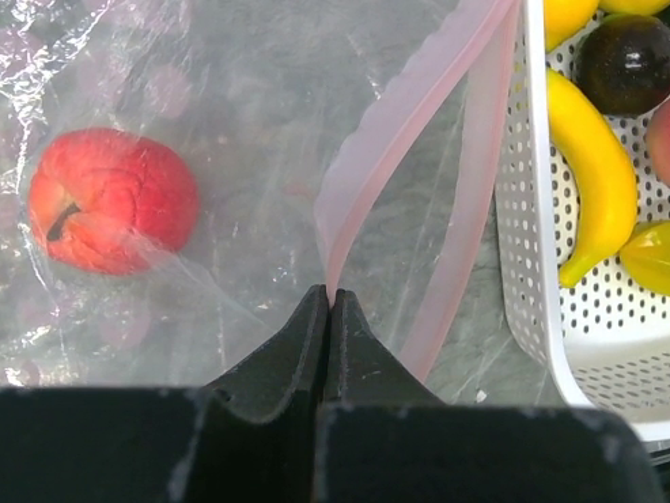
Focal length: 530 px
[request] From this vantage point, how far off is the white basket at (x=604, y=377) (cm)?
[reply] Roughly 36.1 cm.
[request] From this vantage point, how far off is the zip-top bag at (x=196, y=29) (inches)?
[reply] I'd say 12.1 in.
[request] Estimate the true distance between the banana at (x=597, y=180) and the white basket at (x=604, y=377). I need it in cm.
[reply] Around 13.6 cm.
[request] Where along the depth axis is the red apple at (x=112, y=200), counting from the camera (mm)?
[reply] About 250 mm from the camera.
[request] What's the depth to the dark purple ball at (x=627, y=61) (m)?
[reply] 0.321 m, roughly.
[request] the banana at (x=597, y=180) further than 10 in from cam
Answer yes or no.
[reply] Yes
